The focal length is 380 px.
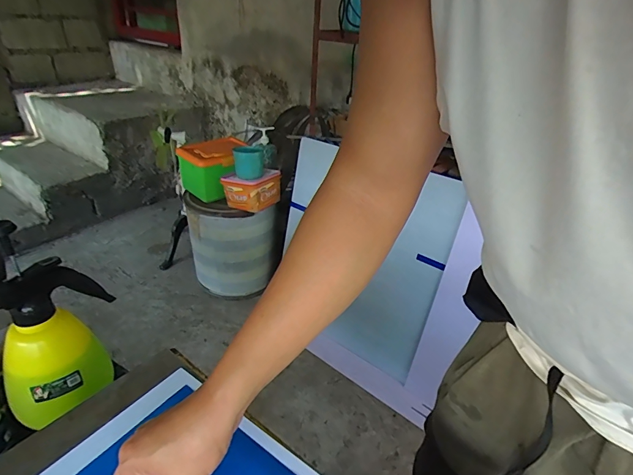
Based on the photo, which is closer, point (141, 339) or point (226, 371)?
point (226, 371)

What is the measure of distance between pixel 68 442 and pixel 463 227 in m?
1.051

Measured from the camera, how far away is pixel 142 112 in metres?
2.350

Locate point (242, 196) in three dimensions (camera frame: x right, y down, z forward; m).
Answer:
(-0.287, -0.158, 1.484)

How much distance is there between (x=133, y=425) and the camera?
432 millimetres

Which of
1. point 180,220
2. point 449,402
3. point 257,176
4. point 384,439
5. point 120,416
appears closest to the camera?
point 120,416

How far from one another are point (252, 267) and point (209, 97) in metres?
1.385

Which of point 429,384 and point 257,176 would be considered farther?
point 257,176

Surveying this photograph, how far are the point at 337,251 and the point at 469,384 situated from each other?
26.1 centimetres

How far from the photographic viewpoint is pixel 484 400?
1.498 feet

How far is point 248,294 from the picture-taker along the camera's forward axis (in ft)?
5.833

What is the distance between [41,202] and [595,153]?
7.896 ft

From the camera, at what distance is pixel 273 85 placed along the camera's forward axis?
2.049 metres

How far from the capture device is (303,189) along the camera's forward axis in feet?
5.229

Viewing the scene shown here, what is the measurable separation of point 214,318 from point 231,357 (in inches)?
54.16

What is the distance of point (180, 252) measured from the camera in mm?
2008

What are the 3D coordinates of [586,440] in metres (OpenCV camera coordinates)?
(0.268, 0.201, 0.379)

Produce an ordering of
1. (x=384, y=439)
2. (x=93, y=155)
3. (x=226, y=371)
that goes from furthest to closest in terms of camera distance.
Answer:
(x=93, y=155)
(x=384, y=439)
(x=226, y=371)

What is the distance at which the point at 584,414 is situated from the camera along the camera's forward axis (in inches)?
14.73

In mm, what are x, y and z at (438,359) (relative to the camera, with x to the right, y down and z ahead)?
(404, 404, 1271)

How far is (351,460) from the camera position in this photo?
1.173m

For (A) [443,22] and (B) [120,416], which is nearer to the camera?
(A) [443,22]

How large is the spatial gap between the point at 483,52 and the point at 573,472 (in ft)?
1.408
